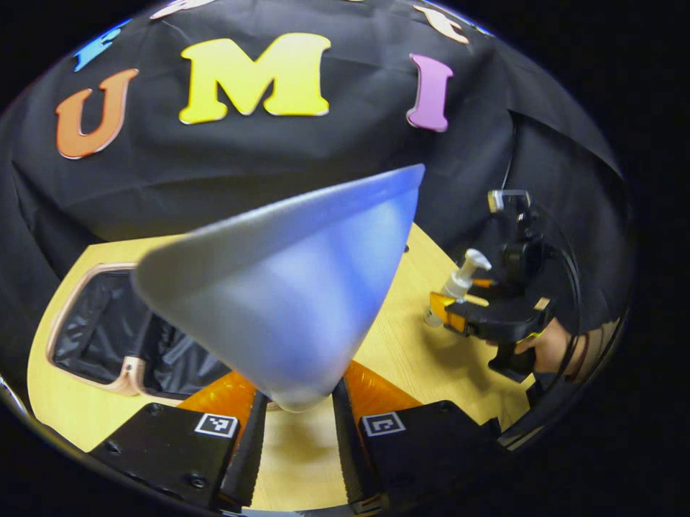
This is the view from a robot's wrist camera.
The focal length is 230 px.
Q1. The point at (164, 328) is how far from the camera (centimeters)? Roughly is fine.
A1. 27 cm

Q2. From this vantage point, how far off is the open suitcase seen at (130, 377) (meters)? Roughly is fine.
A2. 0.16 m

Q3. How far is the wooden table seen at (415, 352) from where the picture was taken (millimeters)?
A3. 364 mm

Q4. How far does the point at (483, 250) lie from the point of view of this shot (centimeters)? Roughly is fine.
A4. 81 cm

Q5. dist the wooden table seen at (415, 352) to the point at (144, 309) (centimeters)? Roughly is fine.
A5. 48 cm

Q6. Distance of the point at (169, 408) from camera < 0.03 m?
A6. Nope

